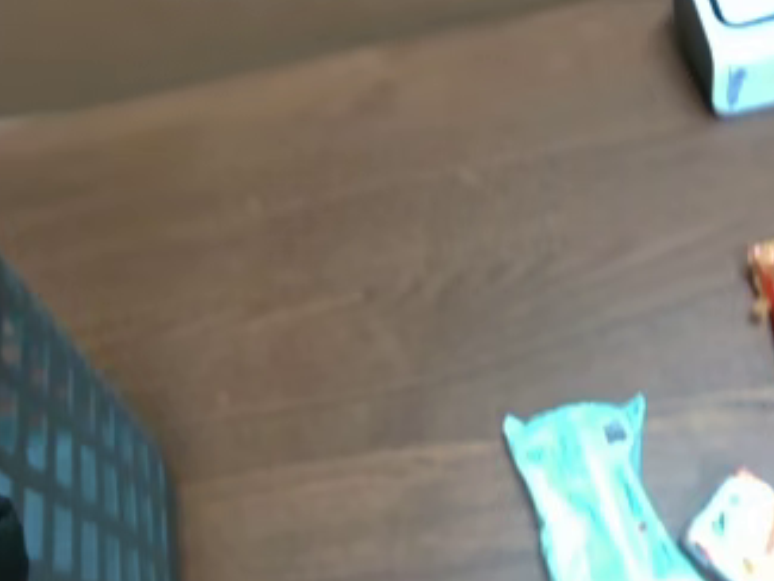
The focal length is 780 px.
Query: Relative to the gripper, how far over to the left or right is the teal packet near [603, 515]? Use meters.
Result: right by 0.097
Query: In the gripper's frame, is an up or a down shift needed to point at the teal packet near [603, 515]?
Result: down
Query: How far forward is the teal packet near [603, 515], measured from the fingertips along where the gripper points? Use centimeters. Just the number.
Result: 24.3
